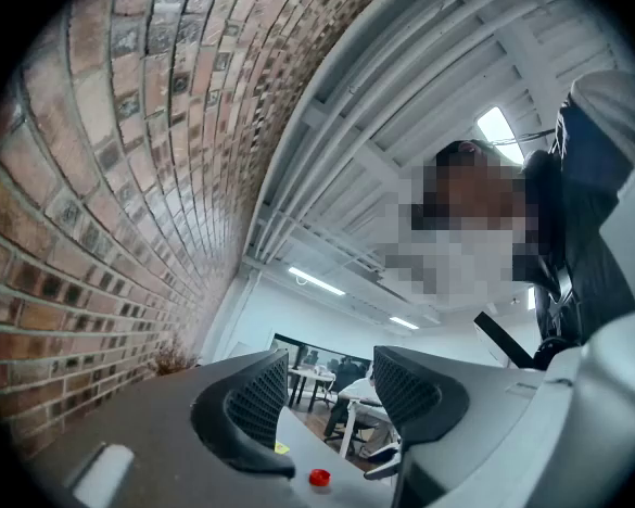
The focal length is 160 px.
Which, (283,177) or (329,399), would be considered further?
(329,399)

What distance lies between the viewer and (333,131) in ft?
3.694

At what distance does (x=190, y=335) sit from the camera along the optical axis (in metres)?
1.395

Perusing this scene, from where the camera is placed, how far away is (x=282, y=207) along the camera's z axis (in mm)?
1959

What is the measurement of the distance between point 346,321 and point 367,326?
78.9 cm

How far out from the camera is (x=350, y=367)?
6.552ft

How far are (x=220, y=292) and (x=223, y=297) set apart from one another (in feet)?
2.507

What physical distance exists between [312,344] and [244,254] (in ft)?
8.745

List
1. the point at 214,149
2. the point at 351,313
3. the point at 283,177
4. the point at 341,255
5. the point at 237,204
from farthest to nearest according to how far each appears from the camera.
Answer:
the point at 351,313 > the point at 341,255 > the point at 283,177 > the point at 237,204 > the point at 214,149

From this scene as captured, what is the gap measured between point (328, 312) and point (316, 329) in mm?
568

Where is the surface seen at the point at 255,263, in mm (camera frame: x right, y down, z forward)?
(-1255, 181, 3230)

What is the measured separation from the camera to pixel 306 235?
2601mm

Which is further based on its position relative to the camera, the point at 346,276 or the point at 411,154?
the point at 346,276

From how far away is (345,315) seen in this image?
172.73 inches

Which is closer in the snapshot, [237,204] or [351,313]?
[237,204]

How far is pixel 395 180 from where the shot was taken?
1.396 m

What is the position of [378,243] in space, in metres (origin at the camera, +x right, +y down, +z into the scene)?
(0.966, -0.170, 2.502)

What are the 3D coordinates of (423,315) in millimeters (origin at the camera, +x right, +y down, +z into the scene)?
(2649, 1530, 3461)

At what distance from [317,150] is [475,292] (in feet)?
12.949

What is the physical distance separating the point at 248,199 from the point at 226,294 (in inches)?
110.64

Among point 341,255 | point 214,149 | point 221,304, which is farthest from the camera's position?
point 221,304

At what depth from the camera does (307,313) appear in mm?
3977

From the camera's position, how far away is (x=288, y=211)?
73.65 inches
